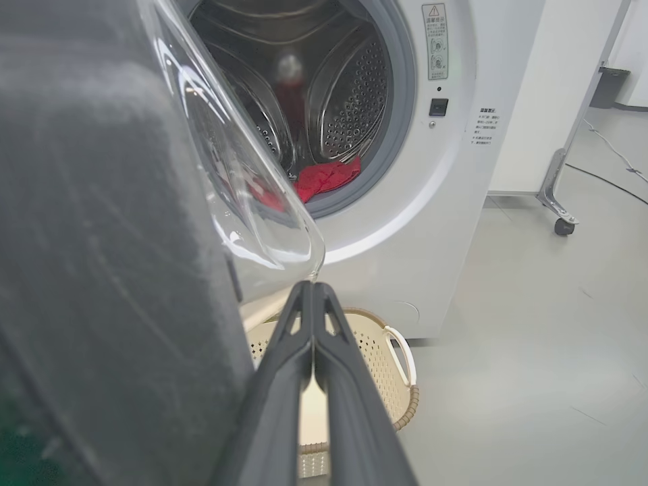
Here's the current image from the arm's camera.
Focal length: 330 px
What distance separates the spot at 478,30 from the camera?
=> About 0.369 meters.
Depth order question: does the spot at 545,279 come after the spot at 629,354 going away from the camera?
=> Yep.
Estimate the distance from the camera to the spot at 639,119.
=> About 2.512 meters.
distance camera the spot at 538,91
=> About 0.980 meters.
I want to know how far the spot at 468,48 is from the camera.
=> About 0.389 meters.
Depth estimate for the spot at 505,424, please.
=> About 0.553 meters.
